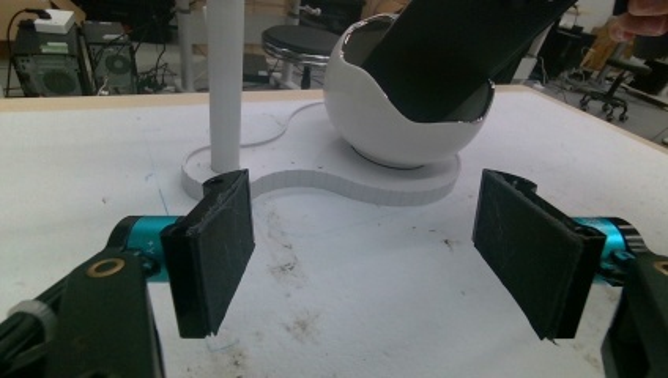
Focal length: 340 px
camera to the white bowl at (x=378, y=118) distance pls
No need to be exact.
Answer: That's 24 centimeters.
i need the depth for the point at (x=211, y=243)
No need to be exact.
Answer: About 8 centimeters from the camera.
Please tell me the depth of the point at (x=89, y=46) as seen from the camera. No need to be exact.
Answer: Roughly 130 centimeters.
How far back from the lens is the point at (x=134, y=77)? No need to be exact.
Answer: 144 centimeters from the camera.
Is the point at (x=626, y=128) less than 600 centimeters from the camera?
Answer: yes
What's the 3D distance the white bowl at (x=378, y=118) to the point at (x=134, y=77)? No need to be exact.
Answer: roughly 154 centimeters
